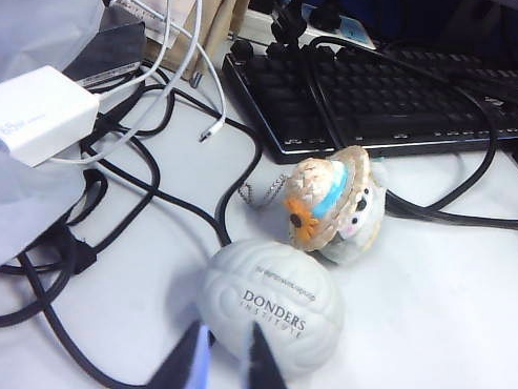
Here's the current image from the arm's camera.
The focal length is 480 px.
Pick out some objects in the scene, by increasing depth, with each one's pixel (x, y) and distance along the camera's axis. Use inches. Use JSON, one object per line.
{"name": "black cable", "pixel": [43, 300], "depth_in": 8.2}
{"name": "plush toy with hat", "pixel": [335, 204], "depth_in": 10.9}
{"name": "black cable", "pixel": [92, 176], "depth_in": 11.3}
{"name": "black cable", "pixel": [220, 216], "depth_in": 12.0}
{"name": "black cable", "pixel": [106, 85], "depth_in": 14.5}

